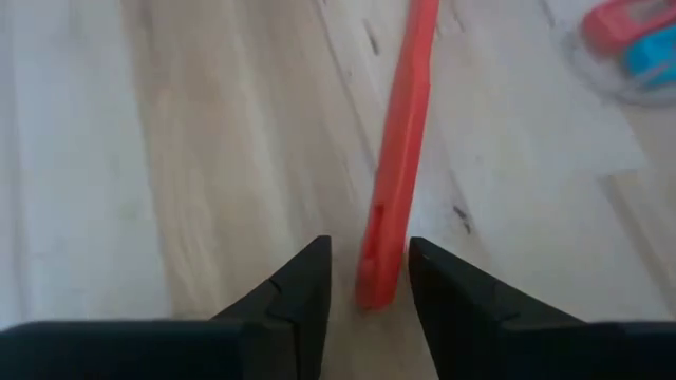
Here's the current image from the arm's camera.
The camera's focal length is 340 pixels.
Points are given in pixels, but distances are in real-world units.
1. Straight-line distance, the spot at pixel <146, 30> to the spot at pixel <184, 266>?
102 mm.
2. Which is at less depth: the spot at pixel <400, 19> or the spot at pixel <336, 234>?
The spot at pixel <336, 234>.
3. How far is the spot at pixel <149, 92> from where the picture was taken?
137 mm.
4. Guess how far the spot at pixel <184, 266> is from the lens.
120 mm.
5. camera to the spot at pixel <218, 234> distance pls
122 mm.
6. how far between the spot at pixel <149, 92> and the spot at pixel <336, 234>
95 mm.
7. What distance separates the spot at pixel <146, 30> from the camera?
145 mm.
